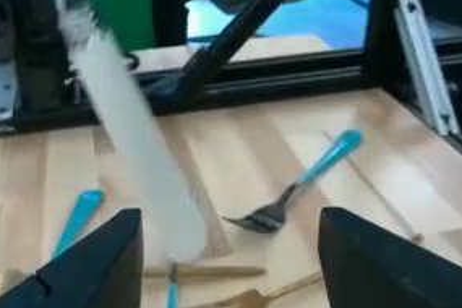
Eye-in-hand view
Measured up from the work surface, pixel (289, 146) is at 0.000 metres.
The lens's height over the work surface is 0.257 metres.
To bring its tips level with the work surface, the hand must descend 0.183 metres.
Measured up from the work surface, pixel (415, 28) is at 0.073 metres.
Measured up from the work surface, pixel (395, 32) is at 0.060 metres.
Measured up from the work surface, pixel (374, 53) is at 0.037 metres.
